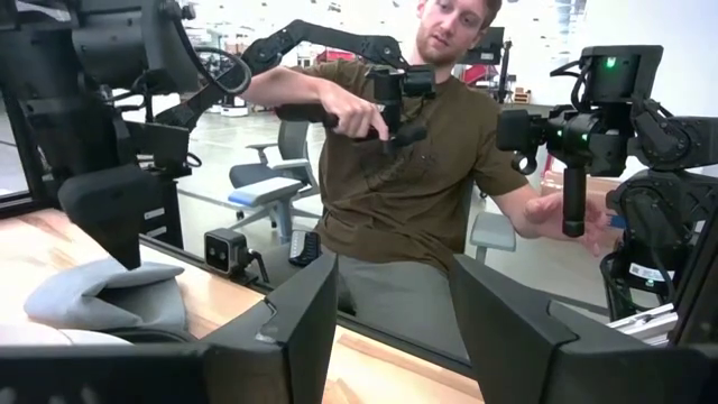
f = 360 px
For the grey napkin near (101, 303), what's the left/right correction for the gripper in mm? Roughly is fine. left: 243 millimeters
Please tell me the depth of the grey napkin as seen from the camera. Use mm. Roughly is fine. 320 millimeters
